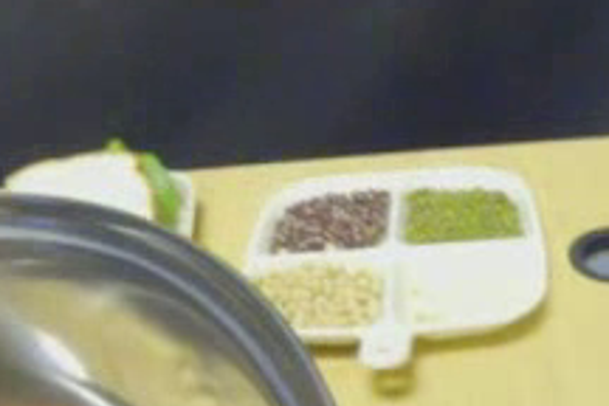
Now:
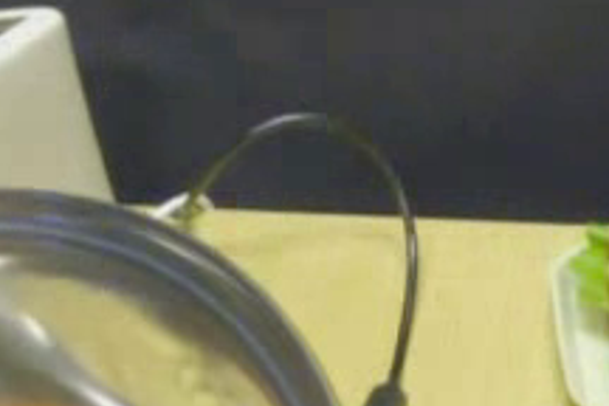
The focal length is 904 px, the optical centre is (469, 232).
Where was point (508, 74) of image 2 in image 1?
[9, 66]
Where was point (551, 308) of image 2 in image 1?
out of view
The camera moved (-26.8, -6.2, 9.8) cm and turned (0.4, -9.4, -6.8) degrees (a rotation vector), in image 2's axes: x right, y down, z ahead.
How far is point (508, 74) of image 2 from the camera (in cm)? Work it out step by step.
Match in image 1: (9, 66)
Lens distortion: too large to triangulate
Depth by eye ≈ 61.0 cm
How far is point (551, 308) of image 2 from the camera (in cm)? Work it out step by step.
Match in image 1: out of view, so can't triangulate
Depth by eye ≈ 46.7 cm
